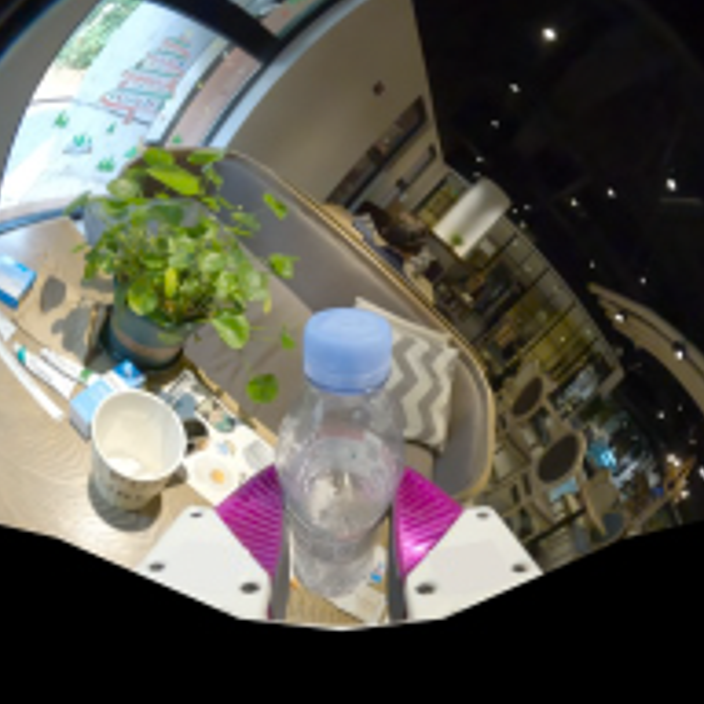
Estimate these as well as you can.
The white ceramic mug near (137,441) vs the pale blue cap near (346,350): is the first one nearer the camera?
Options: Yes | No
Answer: No
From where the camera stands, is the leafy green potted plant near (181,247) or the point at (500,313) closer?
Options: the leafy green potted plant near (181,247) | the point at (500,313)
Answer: the leafy green potted plant near (181,247)
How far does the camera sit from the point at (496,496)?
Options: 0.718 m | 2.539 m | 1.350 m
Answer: 2.539 m
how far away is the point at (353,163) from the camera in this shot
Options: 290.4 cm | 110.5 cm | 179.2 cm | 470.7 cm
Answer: 290.4 cm
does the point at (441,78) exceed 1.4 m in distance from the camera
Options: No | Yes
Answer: Yes
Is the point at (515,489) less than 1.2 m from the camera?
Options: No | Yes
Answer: No
